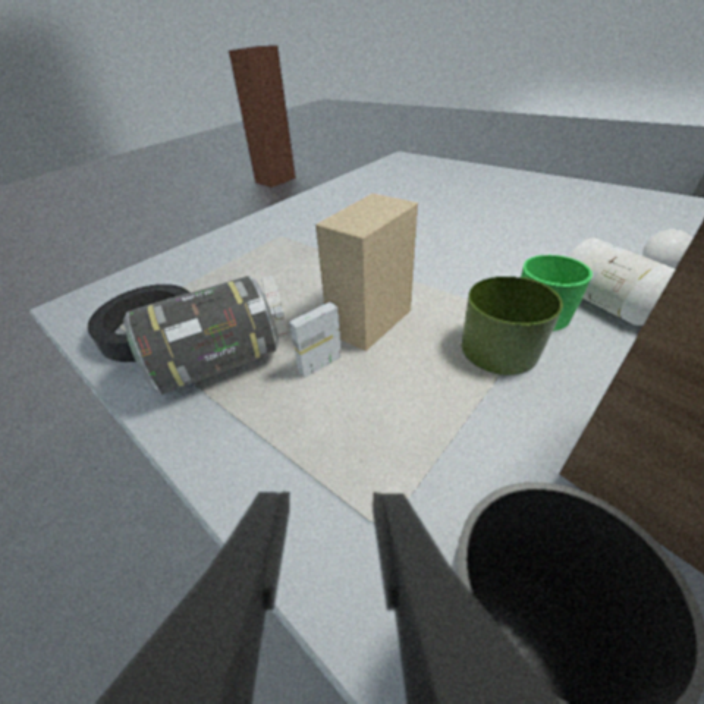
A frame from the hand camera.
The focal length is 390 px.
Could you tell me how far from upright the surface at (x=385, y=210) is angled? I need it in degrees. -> approx. 90 degrees
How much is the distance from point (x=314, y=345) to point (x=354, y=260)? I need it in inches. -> approx. 3.0 inches
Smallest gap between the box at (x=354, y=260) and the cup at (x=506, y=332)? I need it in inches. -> approx. 2.4 inches
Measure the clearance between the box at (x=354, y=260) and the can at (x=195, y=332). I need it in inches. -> approx. 2.1 inches
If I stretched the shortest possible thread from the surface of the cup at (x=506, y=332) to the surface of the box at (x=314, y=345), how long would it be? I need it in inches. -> approx. 4.2 inches
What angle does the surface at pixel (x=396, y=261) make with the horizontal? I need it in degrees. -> approx. 90 degrees
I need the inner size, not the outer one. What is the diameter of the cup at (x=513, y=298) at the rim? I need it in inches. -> approx. 2.7 inches
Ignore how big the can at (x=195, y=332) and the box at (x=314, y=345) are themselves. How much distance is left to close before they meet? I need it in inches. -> approx. 0.7 inches
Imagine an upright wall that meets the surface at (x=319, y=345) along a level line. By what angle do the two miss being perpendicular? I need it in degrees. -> approx. 90 degrees
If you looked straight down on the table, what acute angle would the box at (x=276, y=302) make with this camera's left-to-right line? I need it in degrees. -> approx. 73 degrees
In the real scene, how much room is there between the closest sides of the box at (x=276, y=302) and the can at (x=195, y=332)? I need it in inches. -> approx. 0.2 inches
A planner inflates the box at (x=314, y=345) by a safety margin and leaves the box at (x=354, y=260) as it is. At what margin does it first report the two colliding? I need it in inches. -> approx. 0.7 inches
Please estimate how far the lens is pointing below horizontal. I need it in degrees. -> approx. 42 degrees
